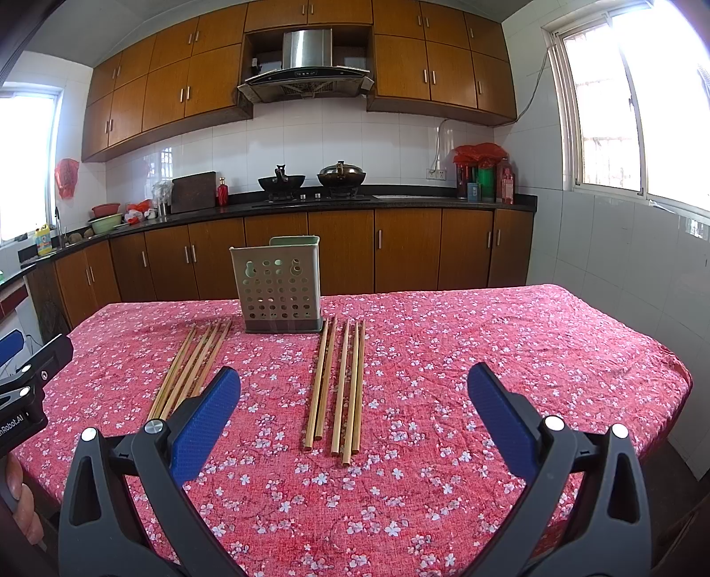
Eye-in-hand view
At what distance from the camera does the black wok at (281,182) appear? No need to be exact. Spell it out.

One hundred fifty-two centimetres

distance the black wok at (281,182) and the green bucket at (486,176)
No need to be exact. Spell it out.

One hundred forty-six centimetres

